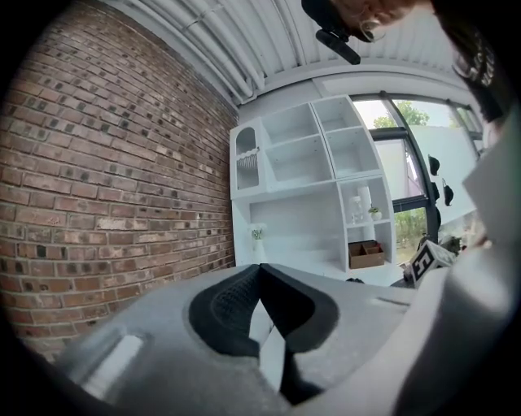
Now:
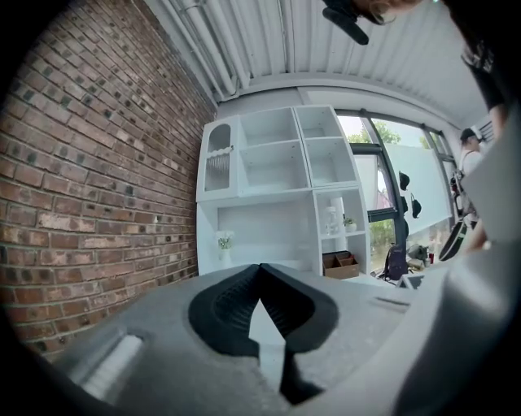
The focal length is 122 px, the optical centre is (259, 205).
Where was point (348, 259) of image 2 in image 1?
[374, 248]
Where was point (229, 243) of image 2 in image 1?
[262, 234]
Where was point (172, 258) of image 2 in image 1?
[213, 249]
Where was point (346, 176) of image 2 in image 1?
[369, 165]
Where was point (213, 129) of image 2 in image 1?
[239, 133]
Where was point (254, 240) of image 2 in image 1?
[284, 231]
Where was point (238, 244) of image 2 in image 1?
[270, 236]
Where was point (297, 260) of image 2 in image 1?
[325, 249]
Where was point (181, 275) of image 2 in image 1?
[220, 264]
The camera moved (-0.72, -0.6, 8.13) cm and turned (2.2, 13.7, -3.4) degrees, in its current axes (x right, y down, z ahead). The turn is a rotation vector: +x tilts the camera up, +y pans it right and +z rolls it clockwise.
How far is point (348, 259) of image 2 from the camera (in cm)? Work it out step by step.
Match in image 1: (374, 248)
Lens distortion: too large to triangulate
Estimated depth ≈ 55.9 cm
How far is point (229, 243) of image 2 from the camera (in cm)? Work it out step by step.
Match in image 1: (262, 234)
Lens distortion: small
Corrected for the turn = (262, 234) rotated by (-2.2, -13.7, 3.4) degrees = (230, 239)
Shift in y = 239 - 243 = -4 px, too small to triangulate
Estimated depth ≈ 73.9 cm
